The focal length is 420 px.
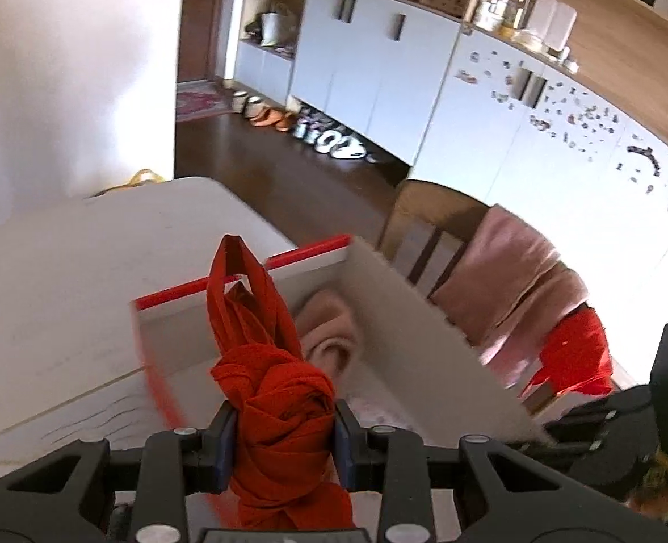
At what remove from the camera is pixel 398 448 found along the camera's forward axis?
0.092 meters

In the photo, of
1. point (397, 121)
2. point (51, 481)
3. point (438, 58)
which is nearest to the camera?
point (51, 481)

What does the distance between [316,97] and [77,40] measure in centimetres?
168.1

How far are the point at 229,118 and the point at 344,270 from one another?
7.920 ft

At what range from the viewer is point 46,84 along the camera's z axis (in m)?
0.866

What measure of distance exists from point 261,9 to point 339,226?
1.867m

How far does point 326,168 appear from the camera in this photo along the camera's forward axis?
7.413 ft

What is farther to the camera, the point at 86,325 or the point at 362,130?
the point at 362,130

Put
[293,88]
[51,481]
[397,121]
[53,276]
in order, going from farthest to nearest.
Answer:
[293,88]
[397,121]
[53,276]
[51,481]

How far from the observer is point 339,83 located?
2.224 meters

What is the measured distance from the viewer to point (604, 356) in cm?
52.2

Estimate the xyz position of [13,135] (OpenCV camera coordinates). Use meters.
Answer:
(-0.853, -0.400, 0.874)

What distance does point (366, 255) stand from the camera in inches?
15.08

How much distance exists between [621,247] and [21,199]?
2.151 metres

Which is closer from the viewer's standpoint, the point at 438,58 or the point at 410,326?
the point at 410,326

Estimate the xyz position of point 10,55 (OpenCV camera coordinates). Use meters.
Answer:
(-0.785, -0.579, 0.736)

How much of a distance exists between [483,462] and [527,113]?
1.824 meters

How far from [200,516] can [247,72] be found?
297.5cm

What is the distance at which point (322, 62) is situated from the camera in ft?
7.361

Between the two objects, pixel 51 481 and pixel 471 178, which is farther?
pixel 471 178

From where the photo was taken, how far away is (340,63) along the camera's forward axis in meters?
2.162

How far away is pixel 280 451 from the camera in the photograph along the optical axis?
116mm

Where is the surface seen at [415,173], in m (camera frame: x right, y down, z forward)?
(0.419, -0.498, 2.097)
